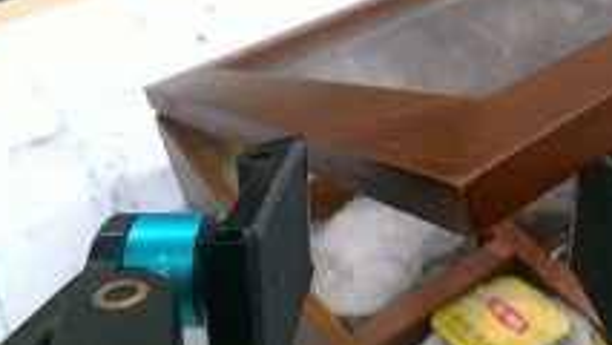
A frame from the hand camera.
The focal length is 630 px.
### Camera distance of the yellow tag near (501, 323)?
approx. 6.6 inches

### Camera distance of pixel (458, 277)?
approx. 7.2 inches

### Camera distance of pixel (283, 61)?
approx. 10.4 inches

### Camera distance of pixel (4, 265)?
approx. 10.9 inches

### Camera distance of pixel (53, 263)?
approx. 10.8 inches

